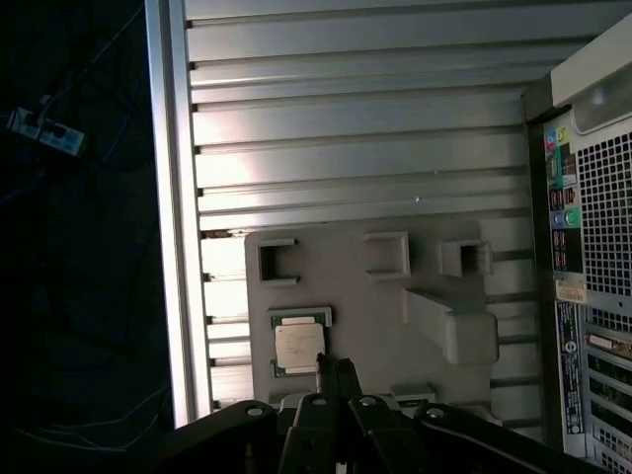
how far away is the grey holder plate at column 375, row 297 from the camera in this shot Approx. 0.355 meters
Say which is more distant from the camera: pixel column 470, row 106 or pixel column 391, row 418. Pixel column 470, row 106
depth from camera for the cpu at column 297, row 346 Approx. 0.340 meters
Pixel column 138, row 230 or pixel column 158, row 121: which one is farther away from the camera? Pixel column 138, row 230
